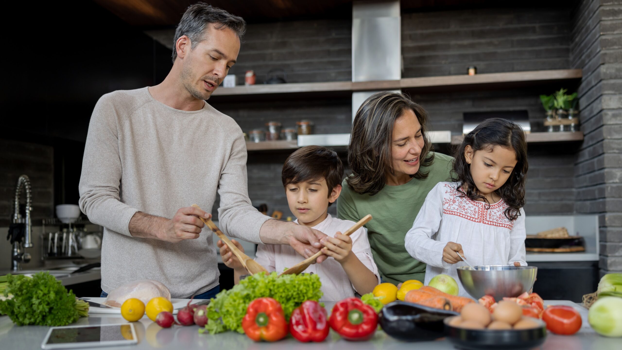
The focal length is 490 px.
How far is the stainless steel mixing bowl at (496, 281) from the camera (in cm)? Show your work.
Edge pixels: (458, 278), (536, 278)
True size ≈ 17.3 cm
Size in pixels = 536 − 458 = 78 px
Depth = focal length × true size / size in pixels = 490 × 17.3 / 78 = 108.7 cm
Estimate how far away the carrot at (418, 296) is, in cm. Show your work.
Edge pixels: (404, 298), (436, 296)
True size ≈ 6.9 cm
Size in pixels = √((436 − 404)² + (298 − 296)²) = 32 px
Depth = focal length × true size / size in pixels = 490 × 6.9 / 32 = 105.7 cm
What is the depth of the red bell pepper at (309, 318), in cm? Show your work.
Edge pixels: (308, 300), (308, 341)
True size ≈ 7.7 cm
Size in pixels = 341 − 300 = 41 px
Depth = focal length × true size / size in pixels = 490 × 7.7 / 41 = 92.0 cm
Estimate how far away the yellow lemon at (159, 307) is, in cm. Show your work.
Edge pixels: (145, 313), (170, 302)
True size ≈ 6.2 cm
Size in pixels = √((170 − 145)² + (313 − 302)²) = 27 px
Depth = focal length × true size / size in pixels = 490 × 6.2 / 27 = 112.5 cm
